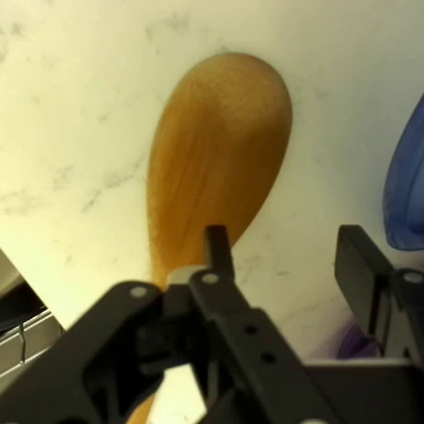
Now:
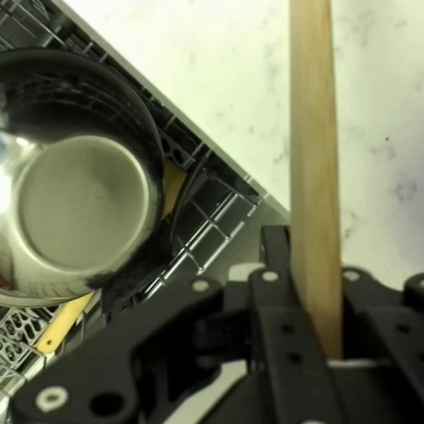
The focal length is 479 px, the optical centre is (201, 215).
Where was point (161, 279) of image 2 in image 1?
[20, 330]
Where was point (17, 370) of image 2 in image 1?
out of view
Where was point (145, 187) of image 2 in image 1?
hidden
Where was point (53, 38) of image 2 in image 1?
out of view
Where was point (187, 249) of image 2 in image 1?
hidden
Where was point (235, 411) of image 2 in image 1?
on the gripper
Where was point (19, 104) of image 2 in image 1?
out of view
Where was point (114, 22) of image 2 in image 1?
out of view
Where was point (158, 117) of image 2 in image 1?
hidden
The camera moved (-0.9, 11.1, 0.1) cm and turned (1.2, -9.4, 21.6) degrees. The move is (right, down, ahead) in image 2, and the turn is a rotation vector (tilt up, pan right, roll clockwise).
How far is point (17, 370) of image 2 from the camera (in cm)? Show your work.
In image 1: out of view, so can't triangulate
Estimated depth ≈ 66.5 cm
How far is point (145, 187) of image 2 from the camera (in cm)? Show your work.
In image 1: hidden, so can't triangulate
Estimated depth ≈ 48.5 cm
